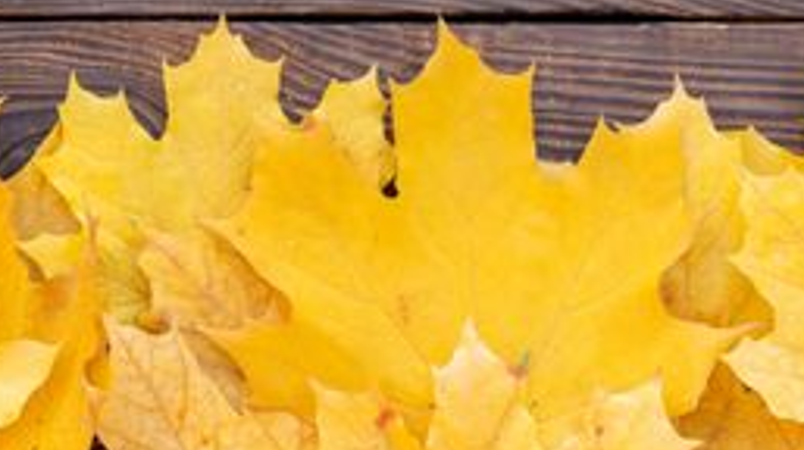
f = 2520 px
The distance between the lens and the yellow maple leaf at pixel (467, 254) is 83.5 centimetres.
The breadth of the yellow maple leaf at pixel (467, 254) is about 15.0 centimetres.
